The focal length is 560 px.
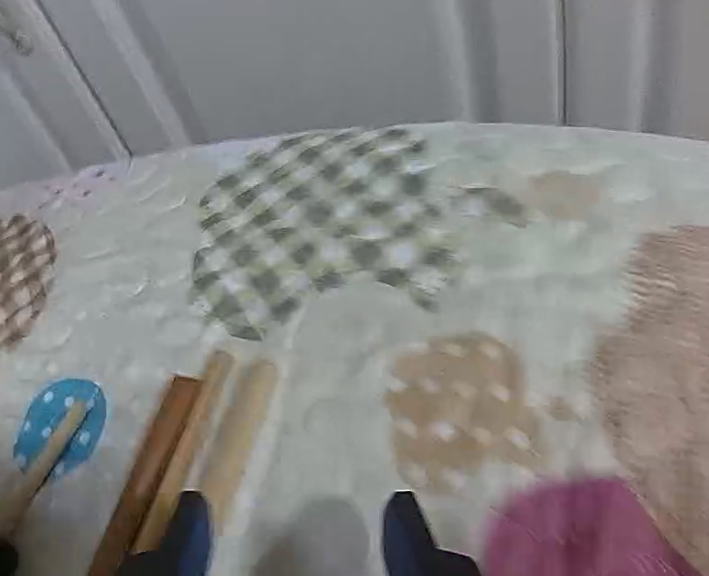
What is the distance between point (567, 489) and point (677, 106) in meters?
0.453

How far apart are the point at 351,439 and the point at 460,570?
0.069 metres

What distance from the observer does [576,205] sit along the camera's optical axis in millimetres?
191

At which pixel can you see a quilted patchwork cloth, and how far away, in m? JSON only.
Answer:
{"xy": [553, 288], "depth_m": 0.172}

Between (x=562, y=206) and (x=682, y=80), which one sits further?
(x=682, y=80)

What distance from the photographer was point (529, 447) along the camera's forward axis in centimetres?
14.1

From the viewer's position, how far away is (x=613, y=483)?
129mm

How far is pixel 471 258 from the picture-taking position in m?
0.185

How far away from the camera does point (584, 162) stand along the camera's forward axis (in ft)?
0.674

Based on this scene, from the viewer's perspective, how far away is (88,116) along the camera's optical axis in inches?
20.89

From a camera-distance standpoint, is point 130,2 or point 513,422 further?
point 130,2

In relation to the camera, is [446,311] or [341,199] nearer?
[446,311]

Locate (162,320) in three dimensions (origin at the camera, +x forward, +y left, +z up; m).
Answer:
(0.198, 0.071, -0.011)

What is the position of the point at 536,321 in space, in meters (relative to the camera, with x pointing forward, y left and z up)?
(0.165, -0.056, -0.009)

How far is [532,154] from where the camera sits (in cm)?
21.2

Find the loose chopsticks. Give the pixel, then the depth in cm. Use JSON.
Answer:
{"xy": [182, 441], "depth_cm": 15.8}

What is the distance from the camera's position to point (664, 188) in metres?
0.190

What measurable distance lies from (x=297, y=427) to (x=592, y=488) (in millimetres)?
86

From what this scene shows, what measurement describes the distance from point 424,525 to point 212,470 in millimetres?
78
